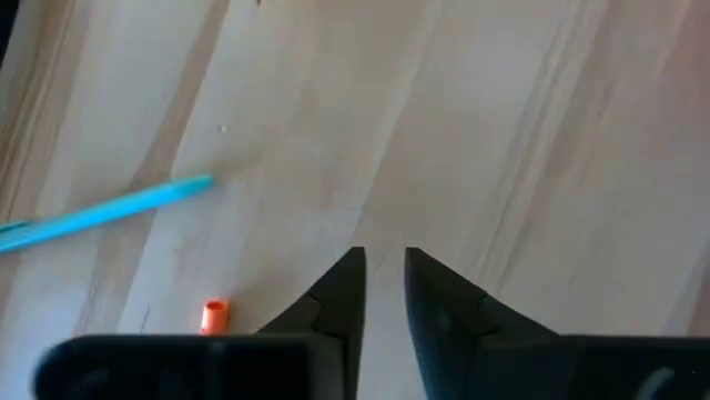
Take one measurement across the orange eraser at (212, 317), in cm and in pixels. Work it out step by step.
True size ≈ 1.2 cm
Edge pixels: (202, 317), (230, 317)
Size in the image = 230 - 202 = 28 px
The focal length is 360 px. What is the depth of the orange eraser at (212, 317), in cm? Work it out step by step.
Depth = focal length × true size / size in the image = 360 × 1.2 / 28 = 15.4 cm
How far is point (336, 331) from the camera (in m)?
0.059
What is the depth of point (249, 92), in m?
0.156
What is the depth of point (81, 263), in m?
0.169
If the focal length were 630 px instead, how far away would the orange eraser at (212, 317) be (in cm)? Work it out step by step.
Depth = focal length × true size / size in the image = 630 × 1.2 / 28 = 27.0 cm
